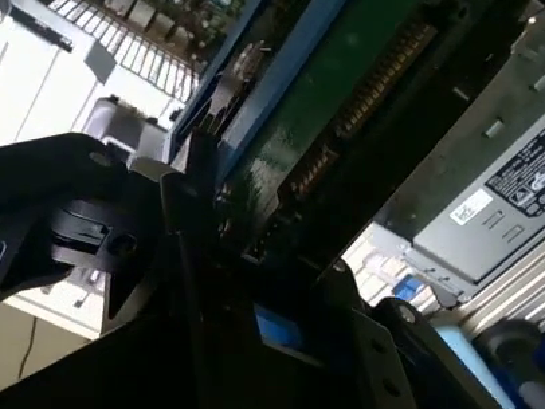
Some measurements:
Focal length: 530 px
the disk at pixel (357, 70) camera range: 9.9 cm
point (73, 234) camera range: 9.7 cm
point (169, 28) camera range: 40.5 cm
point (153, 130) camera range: 48.1 cm
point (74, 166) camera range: 9.5 cm
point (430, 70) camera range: 9.4 cm
